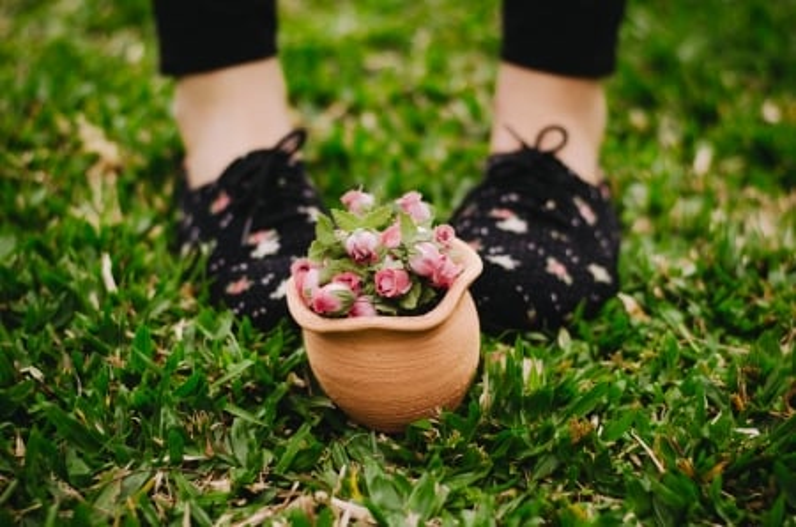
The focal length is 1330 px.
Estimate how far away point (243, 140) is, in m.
0.850
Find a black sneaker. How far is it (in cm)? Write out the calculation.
Pixel: (538, 241)
Edge pixels: (528, 145), (549, 328)
Span in pixels = sqrt((549 - 528)^2 + (328 - 145)^2) = 184 px
Actual span ≈ 10.9 cm
Distance = focal length * actual span / span in pixels = 1330 * 10.9 / 184 = 78.8 cm
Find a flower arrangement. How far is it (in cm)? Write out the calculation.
Pixel: (377, 259)
Edge pixels: (292, 276), (450, 244)
Span in pixels = sqrt((450 - 292)^2 + (276 - 244)^2) = 161 px
Actual span ≈ 7.9 cm
Distance = focal length * actual span / span in pixels = 1330 * 7.9 / 161 = 65.3 cm
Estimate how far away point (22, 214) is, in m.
0.870
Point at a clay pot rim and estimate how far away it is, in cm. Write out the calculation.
Pixel: (393, 320)
Edge pixels: (301, 326), (480, 273)
Span in pixels = sqrt((480 - 301)^2 + (326 - 273)^2) = 187 px
Actual span ≈ 9.2 cm
Distance = focal length * actual span / span in pixels = 1330 * 9.2 / 187 = 65.4 cm
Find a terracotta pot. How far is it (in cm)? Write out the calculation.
Pixel: (397, 354)
Edge pixels: (315, 377), (480, 331)
Span in pixels = sqrt((480 - 315)^2 + (377 - 331)^2) = 171 px
Actual span ≈ 8.6 cm
Distance = focal length * actual span / span in pixels = 1330 * 8.6 / 171 = 66.9 cm
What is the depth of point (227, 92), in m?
0.853
